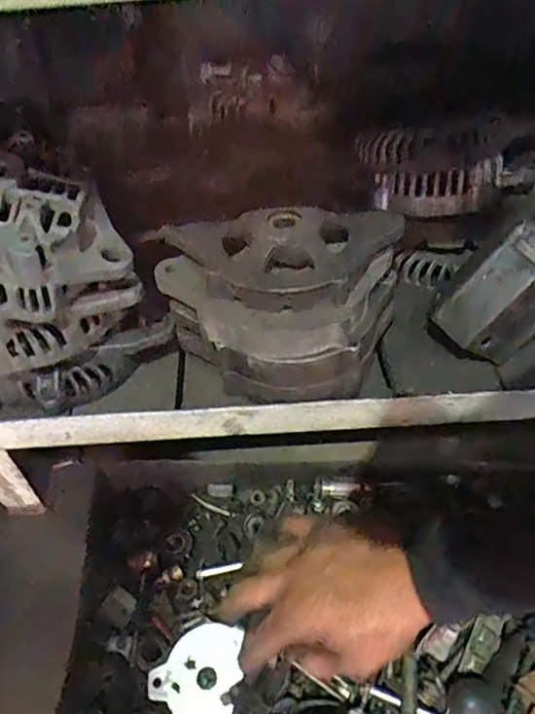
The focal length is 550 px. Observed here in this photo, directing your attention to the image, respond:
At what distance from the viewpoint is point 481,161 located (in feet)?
1.628

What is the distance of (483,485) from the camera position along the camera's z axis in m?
0.506

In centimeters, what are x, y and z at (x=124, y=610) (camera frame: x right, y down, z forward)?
(-11.8, 21.0, 45.7)

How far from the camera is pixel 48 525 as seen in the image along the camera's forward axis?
21.43 inches

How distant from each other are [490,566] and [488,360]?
0.624 feet

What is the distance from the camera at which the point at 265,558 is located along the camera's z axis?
40.0cm

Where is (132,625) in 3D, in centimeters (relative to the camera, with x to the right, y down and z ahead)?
(-11.0, 21.9, 44.9)

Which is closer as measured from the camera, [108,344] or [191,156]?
[108,344]

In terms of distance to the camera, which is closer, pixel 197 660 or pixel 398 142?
pixel 197 660

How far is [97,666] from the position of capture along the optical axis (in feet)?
1.364

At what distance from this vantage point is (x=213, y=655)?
0.425m

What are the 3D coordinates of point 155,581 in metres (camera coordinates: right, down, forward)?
(-0.097, 0.193, 0.474)

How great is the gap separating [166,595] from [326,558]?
17.7cm

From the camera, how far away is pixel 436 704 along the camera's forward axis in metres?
0.386

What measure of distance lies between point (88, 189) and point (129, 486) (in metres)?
0.273

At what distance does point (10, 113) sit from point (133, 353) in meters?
0.212

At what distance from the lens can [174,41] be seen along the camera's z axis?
2.191 feet

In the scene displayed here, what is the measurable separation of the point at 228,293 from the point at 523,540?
34.4cm

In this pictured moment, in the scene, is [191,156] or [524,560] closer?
[524,560]

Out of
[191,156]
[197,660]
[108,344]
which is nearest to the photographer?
[197,660]

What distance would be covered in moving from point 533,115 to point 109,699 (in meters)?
0.609

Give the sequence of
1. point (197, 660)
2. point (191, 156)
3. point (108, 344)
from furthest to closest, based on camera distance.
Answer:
point (191, 156) > point (108, 344) > point (197, 660)

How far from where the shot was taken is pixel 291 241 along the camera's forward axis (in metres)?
0.406
